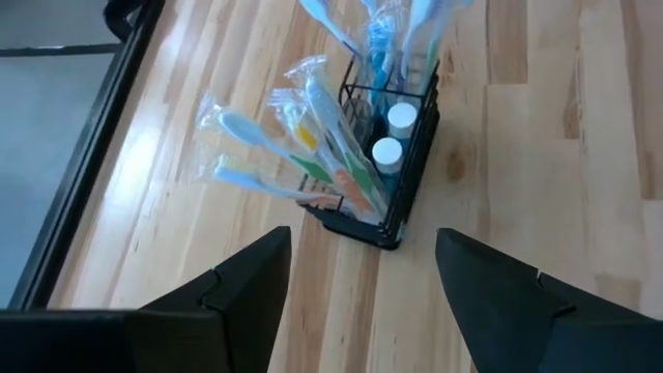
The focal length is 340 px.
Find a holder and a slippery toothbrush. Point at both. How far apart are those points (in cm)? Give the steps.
Holder: at (383, 234), depth ≈ 27.9 cm
Slippery toothbrush: at (238, 124), depth ≈ 20.5 cm
Difference in the image plane ≈ 12.6 cm
Depth difference = 27.9 − 20.5 = 7.4 cm
Straight-line distance = √(difference in the image plane² + depth difference²) = √(12.6² + 7.4²) = 14.6 cm
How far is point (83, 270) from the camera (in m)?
0.420
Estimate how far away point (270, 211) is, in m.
0.380
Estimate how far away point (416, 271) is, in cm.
31.8
